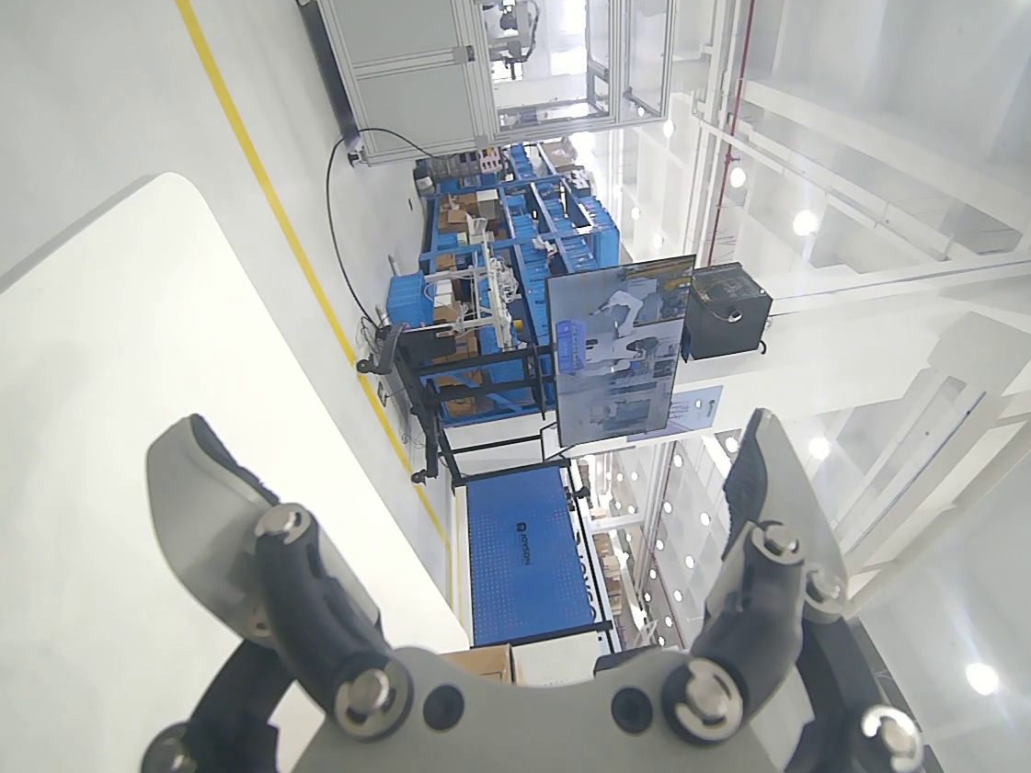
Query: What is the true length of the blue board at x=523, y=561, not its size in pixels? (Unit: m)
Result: roughly 1.44 meters
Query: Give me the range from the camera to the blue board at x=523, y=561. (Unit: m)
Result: roughly 3.67 meters
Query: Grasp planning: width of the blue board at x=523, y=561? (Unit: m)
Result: roughly 0.90 meters
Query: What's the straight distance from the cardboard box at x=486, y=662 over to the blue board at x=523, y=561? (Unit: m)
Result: roughly 3.48 meters
